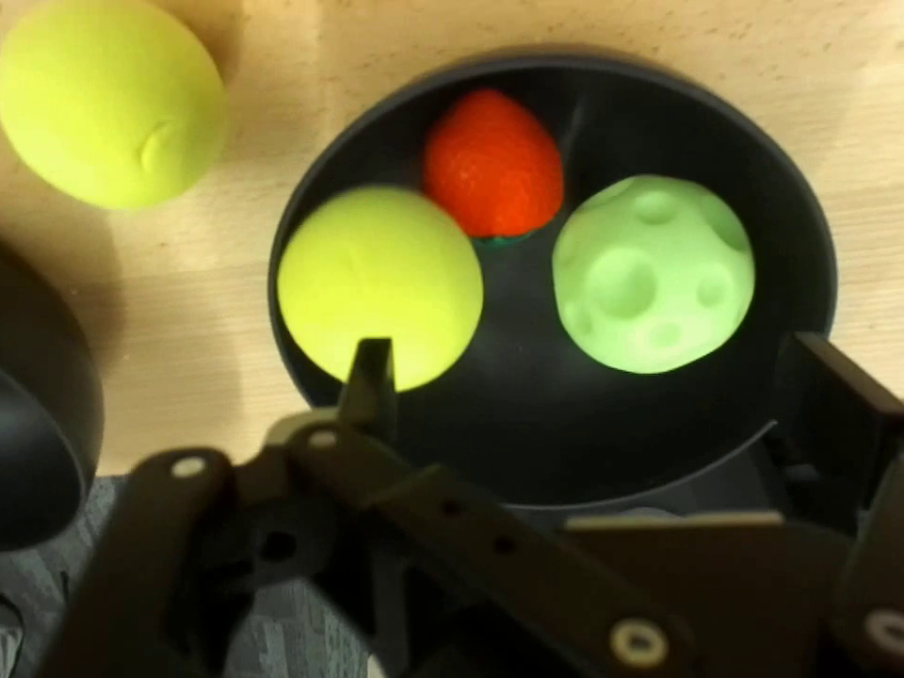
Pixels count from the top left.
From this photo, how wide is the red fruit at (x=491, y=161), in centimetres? 4.5 cm.
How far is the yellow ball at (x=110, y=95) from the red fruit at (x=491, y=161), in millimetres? 103 mm.
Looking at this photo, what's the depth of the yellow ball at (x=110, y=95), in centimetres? 18.3 cm.
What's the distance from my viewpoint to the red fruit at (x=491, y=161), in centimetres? 20.3 cm.
